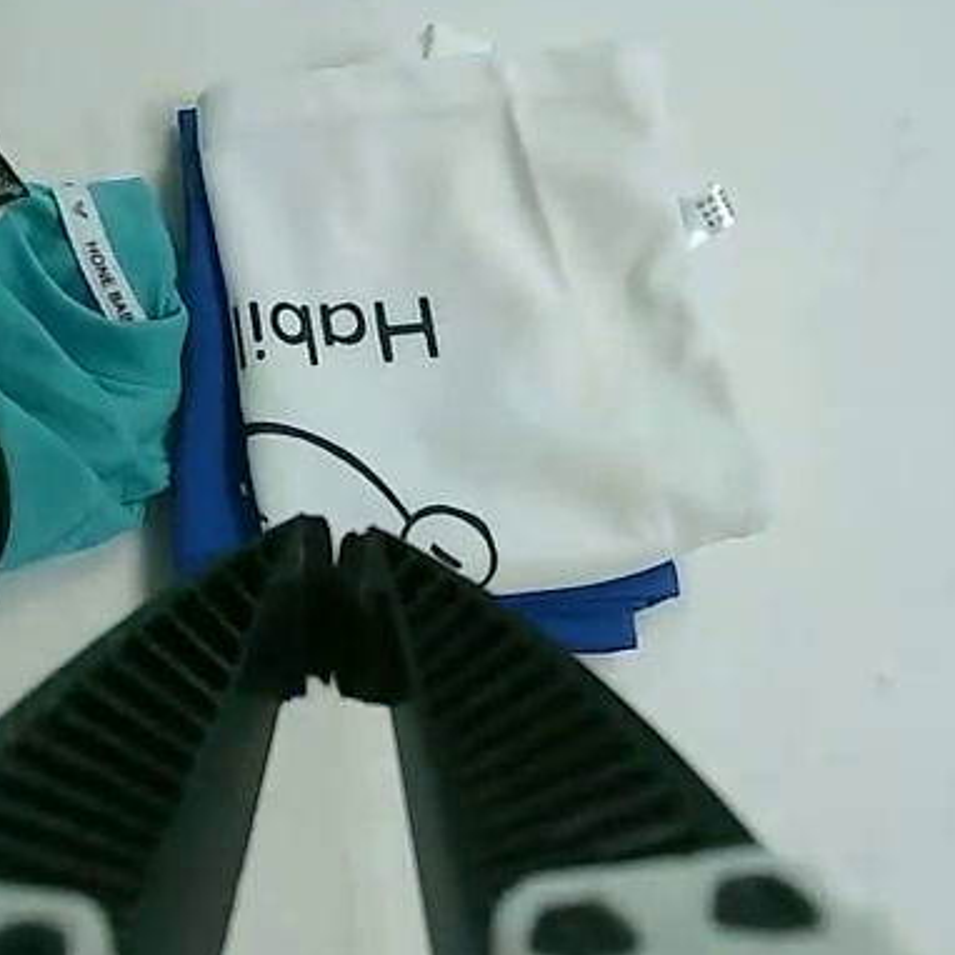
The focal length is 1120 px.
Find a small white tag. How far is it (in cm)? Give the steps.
Position in the image: (88, 238)
Endpoints: (63, 184), (127, 322)
Apparent span = √((127 - 63)² + (322 - 184)²) = 152 px
Physical span ≈ 4.4 cm
Distance = focal length × physical span / apparent span = 1120 × 4.4 / 152 = 32.4 cm
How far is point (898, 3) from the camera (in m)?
0.44
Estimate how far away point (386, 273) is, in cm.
32.6
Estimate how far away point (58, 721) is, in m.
0.10
